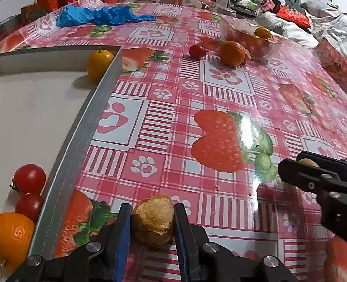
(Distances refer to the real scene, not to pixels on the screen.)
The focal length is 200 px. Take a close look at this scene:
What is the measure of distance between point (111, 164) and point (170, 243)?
73 mm

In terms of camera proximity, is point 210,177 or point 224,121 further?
point 224,121

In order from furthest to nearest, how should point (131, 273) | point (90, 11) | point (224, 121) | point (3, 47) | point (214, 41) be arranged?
point (90, 11) > point (214, 41) > point (3, 47) > point (224, 121) > point (131, 273)

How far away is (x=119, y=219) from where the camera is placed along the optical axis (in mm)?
94

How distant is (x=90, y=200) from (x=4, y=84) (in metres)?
0.22

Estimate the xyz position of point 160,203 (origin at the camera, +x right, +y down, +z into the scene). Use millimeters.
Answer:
(-7, 34, 107)

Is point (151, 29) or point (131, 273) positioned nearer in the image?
point (131, 273)

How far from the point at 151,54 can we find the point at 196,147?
0.18 m

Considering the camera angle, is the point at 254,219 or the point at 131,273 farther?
the point at 254,219

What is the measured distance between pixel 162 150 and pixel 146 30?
0.30m

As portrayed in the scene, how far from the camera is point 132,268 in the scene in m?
0.10

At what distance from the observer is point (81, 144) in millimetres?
130

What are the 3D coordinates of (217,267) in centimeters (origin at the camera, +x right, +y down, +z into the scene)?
(1.8, 4.6, 6.1)

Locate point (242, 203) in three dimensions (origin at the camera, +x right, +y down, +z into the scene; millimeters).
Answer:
(53, 46, 140)

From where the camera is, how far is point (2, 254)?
2.34 inches

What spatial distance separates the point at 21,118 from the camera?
0.16 metres

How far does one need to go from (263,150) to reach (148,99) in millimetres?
126

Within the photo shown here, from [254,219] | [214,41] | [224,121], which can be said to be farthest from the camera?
[214,41]

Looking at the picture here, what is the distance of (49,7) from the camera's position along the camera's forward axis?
116.1 centimetres

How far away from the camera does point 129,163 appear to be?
14.9 centimetres

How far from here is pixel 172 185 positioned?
142 mm

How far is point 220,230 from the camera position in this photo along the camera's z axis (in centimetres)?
12.4

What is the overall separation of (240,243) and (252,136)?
10.8 cm
